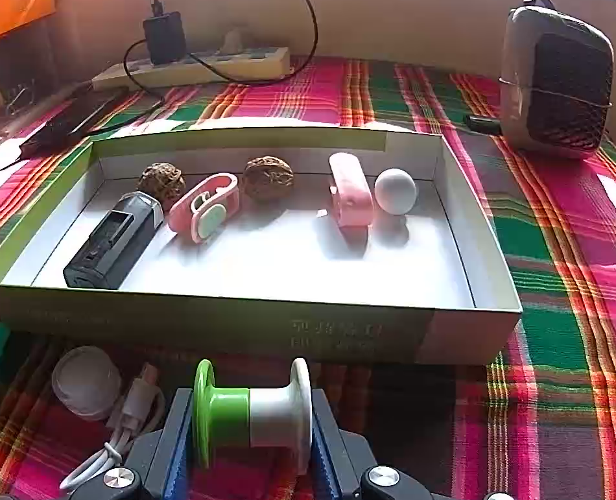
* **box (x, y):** 248,320
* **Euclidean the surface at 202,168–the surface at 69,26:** 506 millimeters
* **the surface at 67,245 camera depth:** 213 millimeters
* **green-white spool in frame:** Yes
